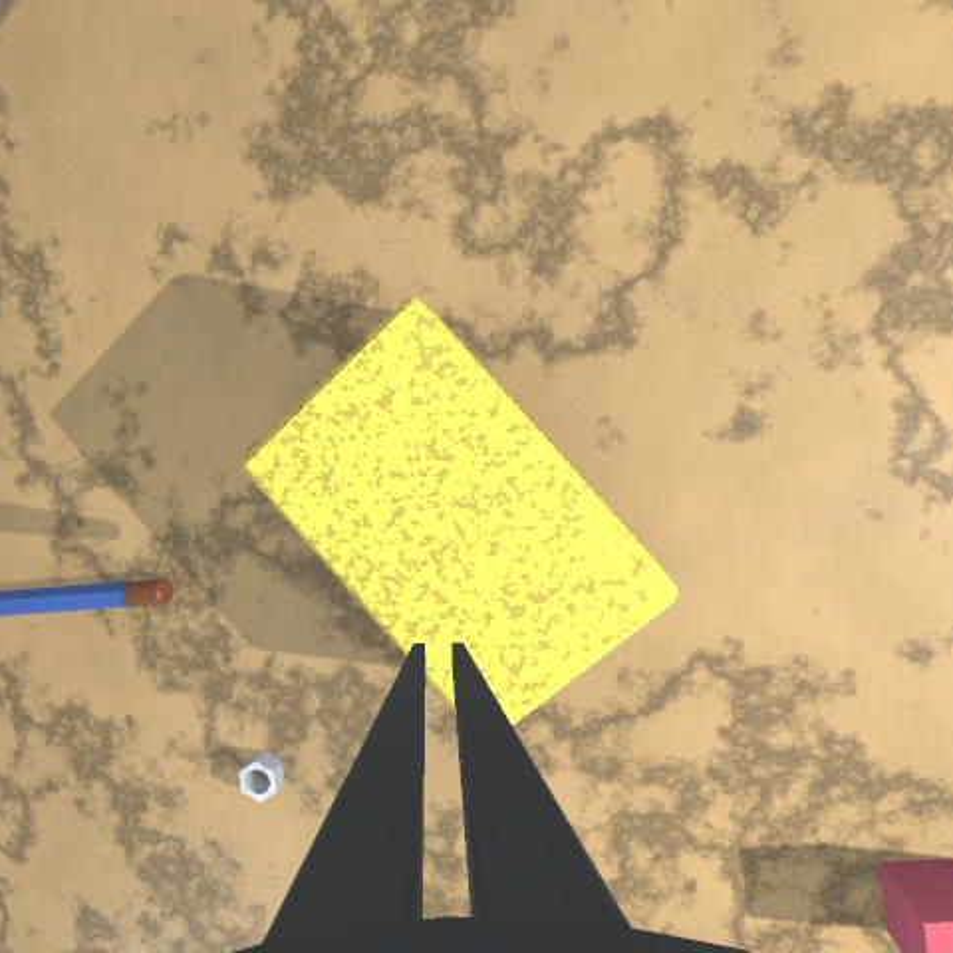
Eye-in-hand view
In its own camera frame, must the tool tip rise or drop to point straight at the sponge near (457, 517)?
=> up
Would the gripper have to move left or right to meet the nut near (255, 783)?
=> left
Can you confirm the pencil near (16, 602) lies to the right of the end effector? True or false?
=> false
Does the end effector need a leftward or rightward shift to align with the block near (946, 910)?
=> right
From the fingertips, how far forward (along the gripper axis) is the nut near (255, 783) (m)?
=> 0.06 meters
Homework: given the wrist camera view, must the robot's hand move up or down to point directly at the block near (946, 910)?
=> down
